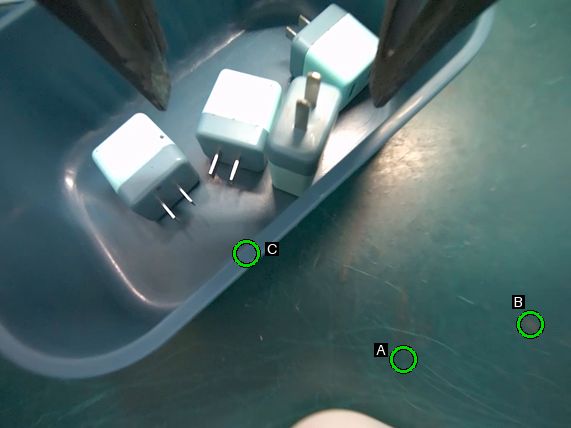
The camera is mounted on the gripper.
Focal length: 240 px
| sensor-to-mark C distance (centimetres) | 8.5 |
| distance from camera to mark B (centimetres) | 13.5 |
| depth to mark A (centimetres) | 13.2 |
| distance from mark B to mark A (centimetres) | 7.2 |
